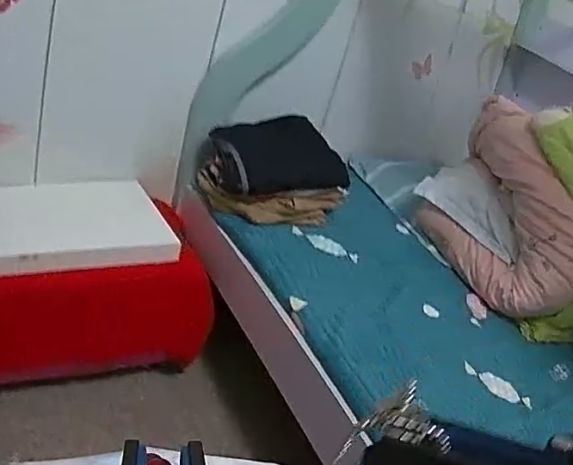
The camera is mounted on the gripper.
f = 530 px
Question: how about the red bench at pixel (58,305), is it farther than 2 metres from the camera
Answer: no

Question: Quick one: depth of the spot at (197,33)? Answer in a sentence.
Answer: Seen from the camera, the spot at (197,33) lies at a depth of 1.21 metres.

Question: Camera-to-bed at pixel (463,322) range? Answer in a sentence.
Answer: Along the camera's viewing axis, the bed at pixel (463,322) is 1.16 metres out.

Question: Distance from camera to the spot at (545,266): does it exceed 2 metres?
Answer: no

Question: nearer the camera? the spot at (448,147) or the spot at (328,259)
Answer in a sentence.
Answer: Checking the spot at (448,147) against the spot at (328,259), the one with less depth is the spot at (328,259).

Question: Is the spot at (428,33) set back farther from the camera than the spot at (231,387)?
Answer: yes

